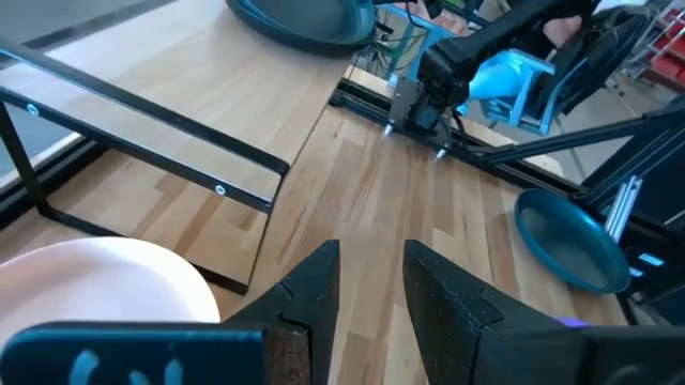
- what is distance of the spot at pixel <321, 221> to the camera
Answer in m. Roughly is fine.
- Estimated at 0.43 m.
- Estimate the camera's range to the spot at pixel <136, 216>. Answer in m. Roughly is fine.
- The camera is 0.35 m from the spot at pixel <136, 216>.
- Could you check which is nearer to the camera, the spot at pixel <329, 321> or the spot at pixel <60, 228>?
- The spot at pixel <329, 321> is closest.
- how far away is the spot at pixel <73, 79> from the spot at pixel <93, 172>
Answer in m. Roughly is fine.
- 0.20 m
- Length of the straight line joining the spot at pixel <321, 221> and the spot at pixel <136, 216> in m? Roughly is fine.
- Around 0.20 m.
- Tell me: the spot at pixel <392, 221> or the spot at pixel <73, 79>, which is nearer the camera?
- The spot at pixel <73, 79> is nearer.
